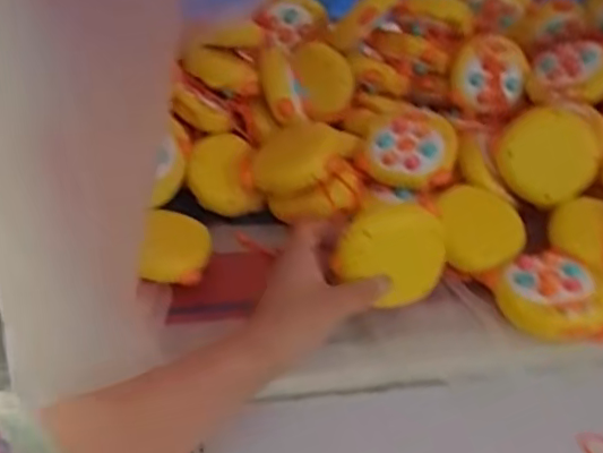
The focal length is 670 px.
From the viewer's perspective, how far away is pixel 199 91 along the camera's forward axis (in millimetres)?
673

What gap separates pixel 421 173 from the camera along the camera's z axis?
0.618m

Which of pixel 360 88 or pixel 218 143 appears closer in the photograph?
pixel 218 143

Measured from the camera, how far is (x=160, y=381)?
0.437m

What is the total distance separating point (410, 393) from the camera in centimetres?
52.2

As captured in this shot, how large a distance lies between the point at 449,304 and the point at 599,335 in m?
0.115

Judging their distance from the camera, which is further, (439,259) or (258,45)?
(258,45)

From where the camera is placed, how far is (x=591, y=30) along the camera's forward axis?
2.555ft

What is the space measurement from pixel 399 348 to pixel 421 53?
1.128 feet

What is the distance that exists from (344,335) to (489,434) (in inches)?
5.14

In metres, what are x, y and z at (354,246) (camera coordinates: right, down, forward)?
(0.039, 0.015, 0.495)

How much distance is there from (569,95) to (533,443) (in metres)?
0.375

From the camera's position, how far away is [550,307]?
1.726ft

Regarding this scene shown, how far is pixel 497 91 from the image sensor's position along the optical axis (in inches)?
28.94

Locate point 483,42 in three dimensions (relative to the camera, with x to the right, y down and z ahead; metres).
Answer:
(0.195, -0.197, 0.726)

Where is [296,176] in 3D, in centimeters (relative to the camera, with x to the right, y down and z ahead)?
(-0.4, -4.6, 61.2)

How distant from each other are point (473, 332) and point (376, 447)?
118mm

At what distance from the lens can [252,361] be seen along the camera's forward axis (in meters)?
0.462

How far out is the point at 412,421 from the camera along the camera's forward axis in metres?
0.519

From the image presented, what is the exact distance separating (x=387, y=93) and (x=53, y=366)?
46.6 centimetres

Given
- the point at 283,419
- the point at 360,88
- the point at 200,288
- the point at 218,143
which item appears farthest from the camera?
the point at 360,88

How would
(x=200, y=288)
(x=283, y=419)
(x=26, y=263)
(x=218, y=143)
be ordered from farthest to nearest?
1. (x=218, y=143)
2. (x=200, y=288)
3. (x=283, y=419)
4. (x=26, y=263)

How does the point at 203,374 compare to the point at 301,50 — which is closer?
the point at 203,374
